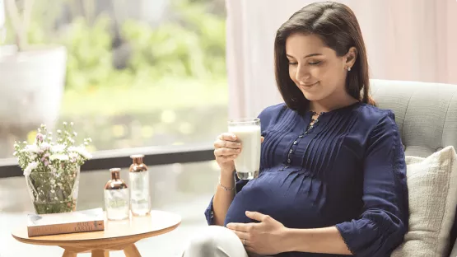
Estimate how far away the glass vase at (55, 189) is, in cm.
435.1
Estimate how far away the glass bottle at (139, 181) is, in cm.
442.7
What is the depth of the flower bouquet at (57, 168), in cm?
436.6
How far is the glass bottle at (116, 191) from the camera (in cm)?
428.6
